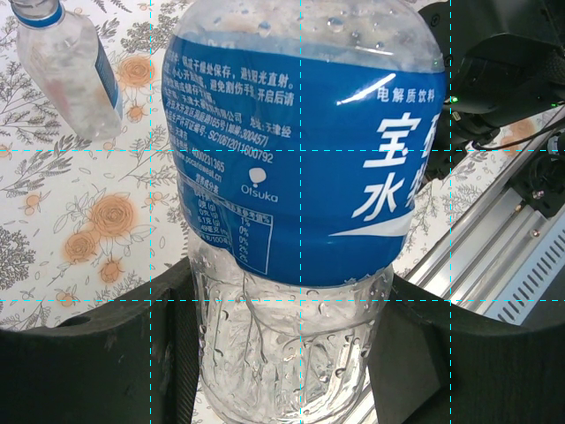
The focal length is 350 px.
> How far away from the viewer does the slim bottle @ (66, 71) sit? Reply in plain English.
The slim bottle @ (66, 71) is at a depth of 26.6 cm.
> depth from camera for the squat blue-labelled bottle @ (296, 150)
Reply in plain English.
The distance from the camera to the squat blue-labelled bottle @ (296, 150) is 6.0 cm.
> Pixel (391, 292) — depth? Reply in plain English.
As far as I can tell, pixel (391, 292) is 9.4 cm from the camera.
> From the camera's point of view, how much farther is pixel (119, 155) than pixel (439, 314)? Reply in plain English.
The camera's distance to pixel (119, 155) is greater than its distance to pixel (439, 314) by 29.0 cm.
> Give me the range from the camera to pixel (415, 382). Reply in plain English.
Pixel (415, 382) is at a depth of 7.2 cm.
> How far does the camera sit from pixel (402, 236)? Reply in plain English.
As far as I can tell, pixel (402, 236) is 8.1 cm from the camera.
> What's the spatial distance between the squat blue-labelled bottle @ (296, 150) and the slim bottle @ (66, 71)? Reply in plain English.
A straight line from the squat blue-labelled bottle @ (296, 150) to the slim bottle @ (66, 71) would be 28.3 cm long.
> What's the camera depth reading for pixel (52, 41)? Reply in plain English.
Seen from the camera, pixel (52, 41) lies at a depth of 24.5 cm.
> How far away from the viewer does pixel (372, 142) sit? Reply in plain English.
Pixel (372, 142) has a depth from the camera of 6.0 cm.
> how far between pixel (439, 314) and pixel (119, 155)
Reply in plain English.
The vector from pixel (439, 314) to pixel (119, 155) has a length of 36.6 cm.
